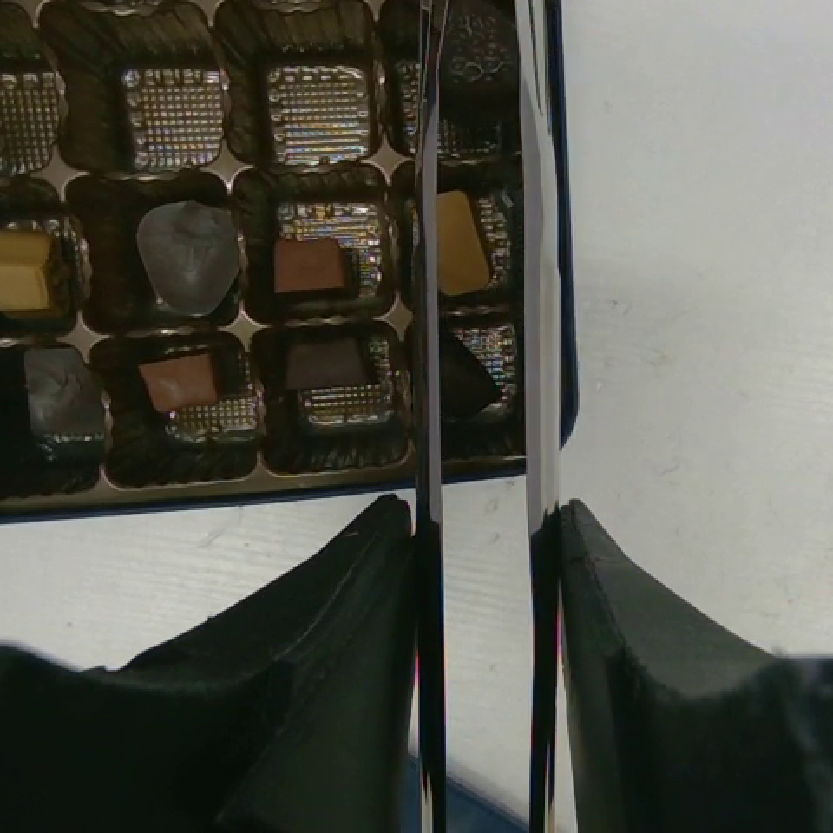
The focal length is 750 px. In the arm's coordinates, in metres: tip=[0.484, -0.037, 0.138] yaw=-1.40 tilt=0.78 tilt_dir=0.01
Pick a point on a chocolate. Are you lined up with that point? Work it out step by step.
Chocolate: at (179, 380)
Where the gripper would land if lowered straight down: (457, 453)
Offset right in the image ≈ -0.079 m
Offset up in the image ≈ 0.022 m
Image right, in the arm's axes = (cos(yaw), sin(yaw)) = (cos(-1.40), sin(-1.40)) = (0.170, -0.985)
Image up, in the arm's axes = (-sin(yaw), cos(yaw)) = (0.985, 0.170)
Move = offset right · image right + offset up · image up = -0.079 · (0.170, -0.985) + 0.022 · (0.985, 0.170) = (0.008, 0.082) m
New position = tip + move = (0.484, -0.037) + (0.008, 0.082) = (0.492, 0.045) m
Distance to move = √(0.008² + 0.082²) = 0.082 m
Lined up (within 0.02 m)? 0.082 ≥ 0.02, so no
